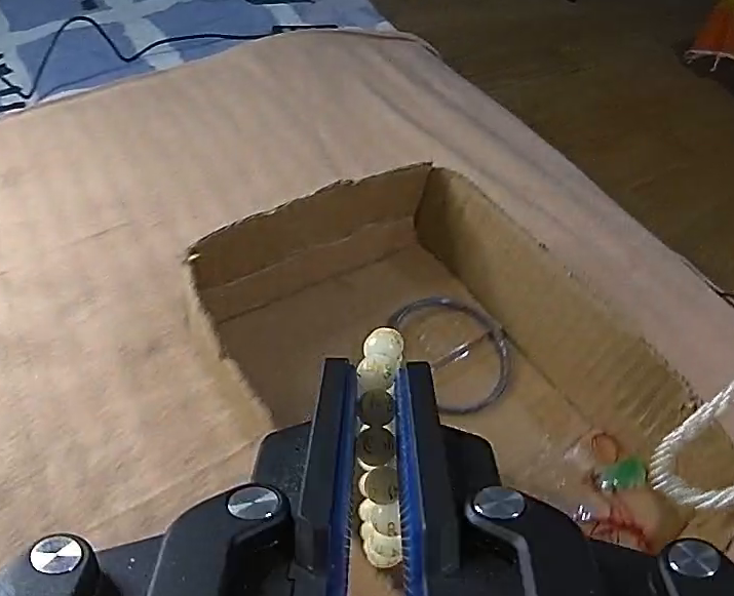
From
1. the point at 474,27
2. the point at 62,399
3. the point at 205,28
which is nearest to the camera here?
the point at 62,399

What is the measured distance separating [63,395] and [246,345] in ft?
0.335

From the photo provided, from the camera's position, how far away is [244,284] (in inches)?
13.15

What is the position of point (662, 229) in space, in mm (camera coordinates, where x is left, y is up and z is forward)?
(-508, 108, 1004)

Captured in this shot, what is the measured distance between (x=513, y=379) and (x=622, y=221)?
198 mm

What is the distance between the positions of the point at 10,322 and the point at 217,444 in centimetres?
14.0

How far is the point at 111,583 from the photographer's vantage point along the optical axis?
71 millimetres

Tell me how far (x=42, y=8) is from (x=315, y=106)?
14.41 inches

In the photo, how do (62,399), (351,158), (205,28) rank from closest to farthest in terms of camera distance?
(62,399), (351,158), (205,28)

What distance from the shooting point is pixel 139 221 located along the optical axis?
0.383 m

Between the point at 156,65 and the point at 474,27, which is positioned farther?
the point at 474,27

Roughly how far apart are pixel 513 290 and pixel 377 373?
0.792 ft

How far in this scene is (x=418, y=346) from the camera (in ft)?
1.137

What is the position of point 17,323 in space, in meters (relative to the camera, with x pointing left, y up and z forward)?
(0.195, -0.019, 0.319)

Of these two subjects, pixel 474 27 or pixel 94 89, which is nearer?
pixel 94 89

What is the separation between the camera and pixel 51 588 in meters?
0.063

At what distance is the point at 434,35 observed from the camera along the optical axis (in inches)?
52.76

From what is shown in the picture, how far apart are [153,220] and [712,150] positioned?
1.237 m

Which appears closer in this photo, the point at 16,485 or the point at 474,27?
the point at 16,485

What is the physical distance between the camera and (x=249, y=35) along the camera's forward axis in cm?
57.5

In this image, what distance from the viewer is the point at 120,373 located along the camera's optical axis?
0.314 meters

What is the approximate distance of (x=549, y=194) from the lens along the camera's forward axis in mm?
466

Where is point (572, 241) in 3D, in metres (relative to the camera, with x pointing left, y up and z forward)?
(-0.146, 0.038, 0.435)
